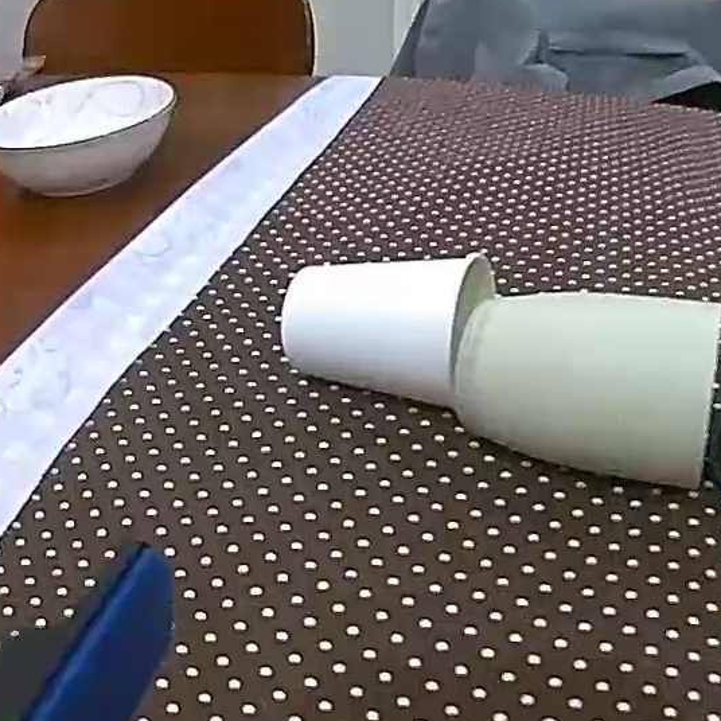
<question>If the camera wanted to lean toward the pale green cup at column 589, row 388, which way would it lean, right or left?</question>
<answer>right</answer>
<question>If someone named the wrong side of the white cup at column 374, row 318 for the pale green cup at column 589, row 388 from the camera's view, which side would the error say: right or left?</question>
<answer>left</answer>
